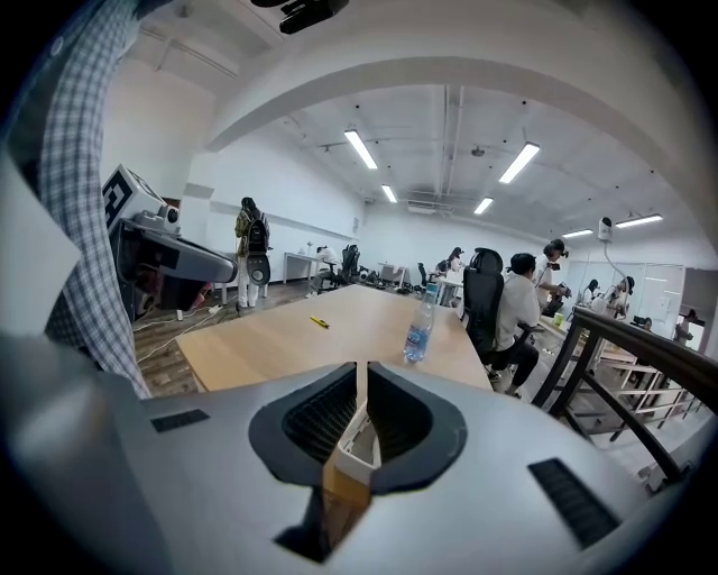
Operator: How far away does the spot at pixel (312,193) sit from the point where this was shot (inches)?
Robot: 145.7 in
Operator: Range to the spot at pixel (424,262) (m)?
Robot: 5.480 m
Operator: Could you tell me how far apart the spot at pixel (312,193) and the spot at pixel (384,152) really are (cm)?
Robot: 194.5 cm
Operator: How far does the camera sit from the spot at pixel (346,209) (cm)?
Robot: 509.4 cm
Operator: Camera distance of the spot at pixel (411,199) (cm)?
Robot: 522.1 cm
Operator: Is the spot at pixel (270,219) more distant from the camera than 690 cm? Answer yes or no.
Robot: no
